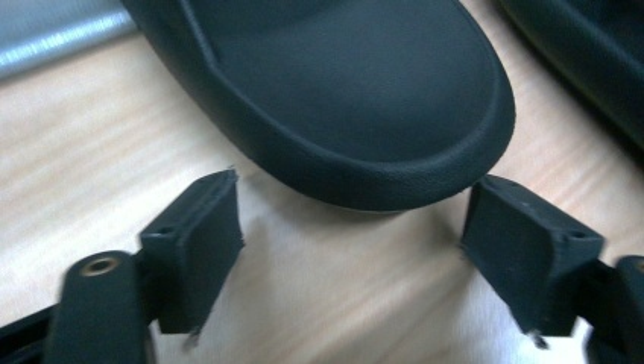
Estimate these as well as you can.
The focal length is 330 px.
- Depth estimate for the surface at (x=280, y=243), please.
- 10.6cm
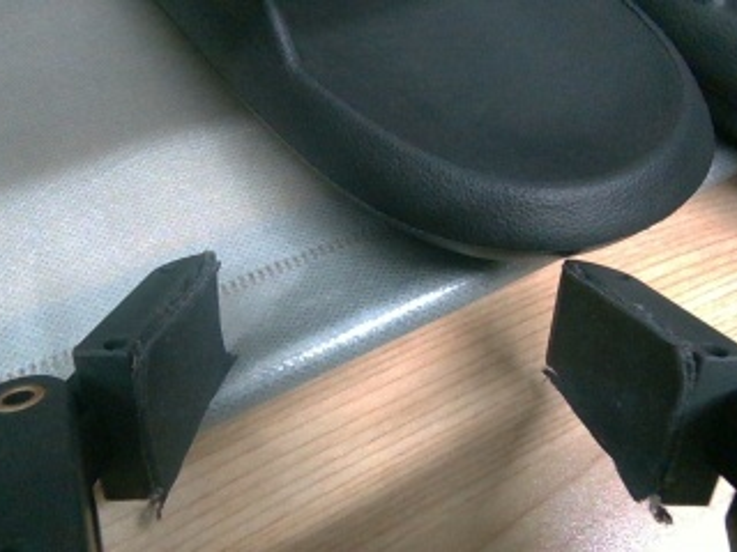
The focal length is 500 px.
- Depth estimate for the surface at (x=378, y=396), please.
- 10.7cm
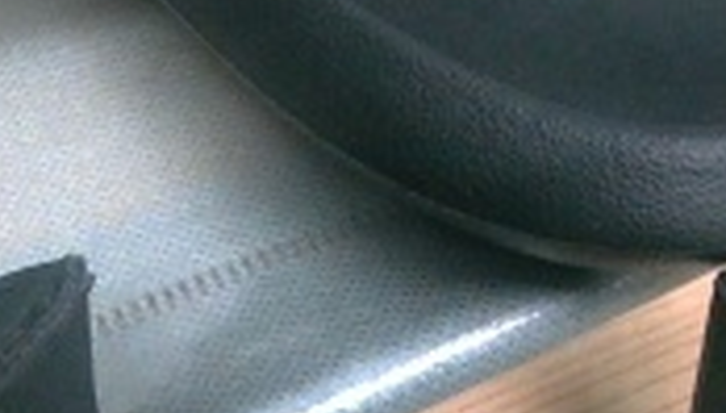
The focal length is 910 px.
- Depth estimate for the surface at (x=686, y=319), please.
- 12.2cm
